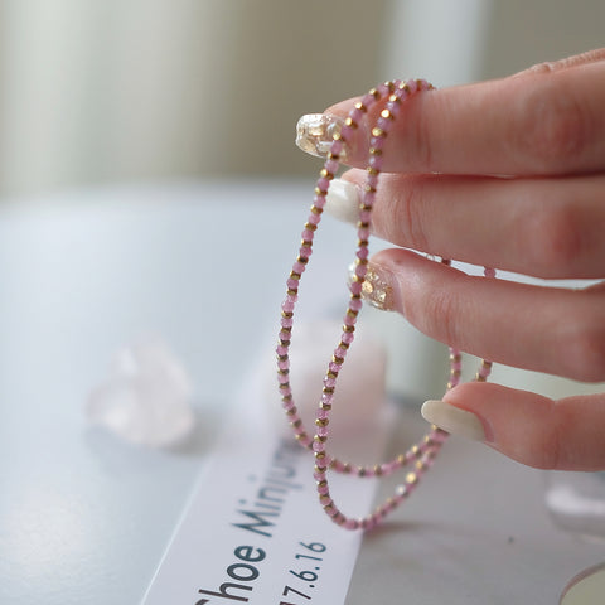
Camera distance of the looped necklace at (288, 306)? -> 24.4 centimetres
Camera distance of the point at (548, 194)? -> 21.8 centimetres
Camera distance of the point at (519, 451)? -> 23.1 centimetres
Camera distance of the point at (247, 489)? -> 27.4 centimetres
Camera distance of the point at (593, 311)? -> 21.9 centimetres
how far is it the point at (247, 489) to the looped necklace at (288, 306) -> 4.9 centimetres
